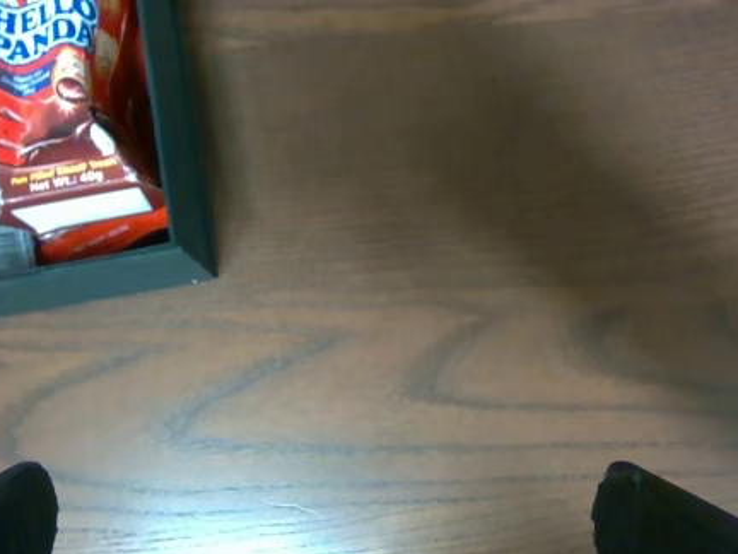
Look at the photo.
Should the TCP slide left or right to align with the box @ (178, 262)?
Left
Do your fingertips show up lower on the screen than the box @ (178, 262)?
Yes
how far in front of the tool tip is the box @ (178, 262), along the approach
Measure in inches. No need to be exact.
7 in
